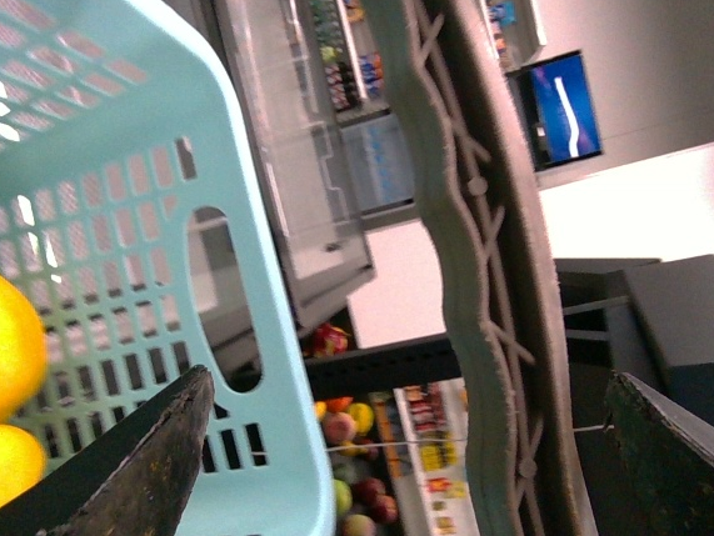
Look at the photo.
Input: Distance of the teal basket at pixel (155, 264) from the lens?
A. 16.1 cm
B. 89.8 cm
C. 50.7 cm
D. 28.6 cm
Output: D. 28.6 cm
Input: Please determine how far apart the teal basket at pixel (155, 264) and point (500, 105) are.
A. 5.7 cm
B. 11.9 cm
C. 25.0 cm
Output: C. 25.0 cm
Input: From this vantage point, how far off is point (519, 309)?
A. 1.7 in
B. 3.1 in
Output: B. 3.1 in
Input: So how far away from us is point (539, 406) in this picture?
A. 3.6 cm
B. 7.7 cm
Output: B. 7.7 cm
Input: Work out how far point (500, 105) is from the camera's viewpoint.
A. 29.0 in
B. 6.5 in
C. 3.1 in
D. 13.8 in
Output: C. 3.1 in
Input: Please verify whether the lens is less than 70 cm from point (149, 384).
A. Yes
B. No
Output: A. Yes
